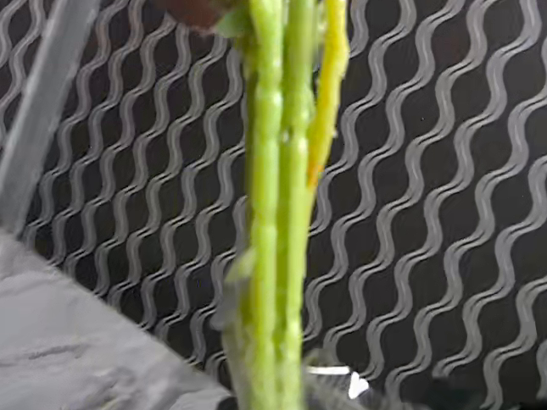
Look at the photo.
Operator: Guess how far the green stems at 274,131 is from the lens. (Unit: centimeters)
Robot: 7.5 centimeters
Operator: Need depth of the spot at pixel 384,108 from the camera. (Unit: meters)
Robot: 0.613 meters
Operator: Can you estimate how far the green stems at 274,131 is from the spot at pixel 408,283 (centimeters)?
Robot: 58.7 centimeters
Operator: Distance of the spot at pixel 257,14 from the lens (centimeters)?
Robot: 7.1 centimeters
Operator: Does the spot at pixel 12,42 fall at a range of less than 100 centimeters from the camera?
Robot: yep
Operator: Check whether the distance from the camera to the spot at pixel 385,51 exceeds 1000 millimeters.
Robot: nope
